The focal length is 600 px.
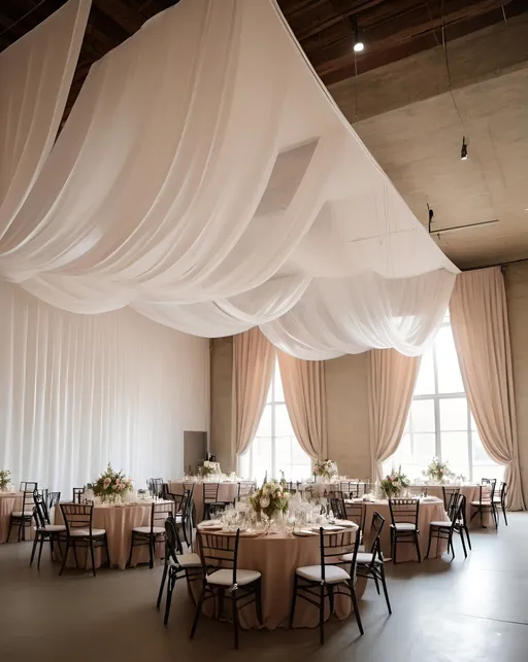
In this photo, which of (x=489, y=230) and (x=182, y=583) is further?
(x=489, y=230)

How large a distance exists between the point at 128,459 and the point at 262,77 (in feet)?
36.8

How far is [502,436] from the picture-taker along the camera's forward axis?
43.8 feet

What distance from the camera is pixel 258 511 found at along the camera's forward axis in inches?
233

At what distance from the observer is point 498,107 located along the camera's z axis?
7547 mm

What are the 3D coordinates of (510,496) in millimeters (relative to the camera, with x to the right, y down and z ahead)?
(5404, 3633, 13031)

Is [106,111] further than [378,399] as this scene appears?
No

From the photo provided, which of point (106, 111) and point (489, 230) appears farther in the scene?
point (489, 230)

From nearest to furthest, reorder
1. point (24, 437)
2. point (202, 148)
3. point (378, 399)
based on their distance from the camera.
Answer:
1. point (202, 148)
2. point (24, 437)
3. point (378, 399)

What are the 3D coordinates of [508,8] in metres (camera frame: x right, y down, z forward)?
(2.66, -3.50, 6.46)

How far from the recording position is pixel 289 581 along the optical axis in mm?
5211

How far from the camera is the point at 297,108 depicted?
5.33m

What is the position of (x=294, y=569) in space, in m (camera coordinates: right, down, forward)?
(0.27, 2.12, 5.28)

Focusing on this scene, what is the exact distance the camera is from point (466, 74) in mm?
6973

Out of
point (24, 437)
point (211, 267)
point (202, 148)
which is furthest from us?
point (24, 437)

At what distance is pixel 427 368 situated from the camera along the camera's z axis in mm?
14891

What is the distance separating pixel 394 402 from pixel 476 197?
591 cm

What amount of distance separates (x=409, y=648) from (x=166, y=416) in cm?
1161

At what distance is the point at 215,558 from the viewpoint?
512 centimetres

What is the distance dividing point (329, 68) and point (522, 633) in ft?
20.1

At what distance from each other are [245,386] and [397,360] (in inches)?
171

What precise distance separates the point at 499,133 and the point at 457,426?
8.08m

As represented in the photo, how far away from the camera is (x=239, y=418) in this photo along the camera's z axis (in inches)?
656
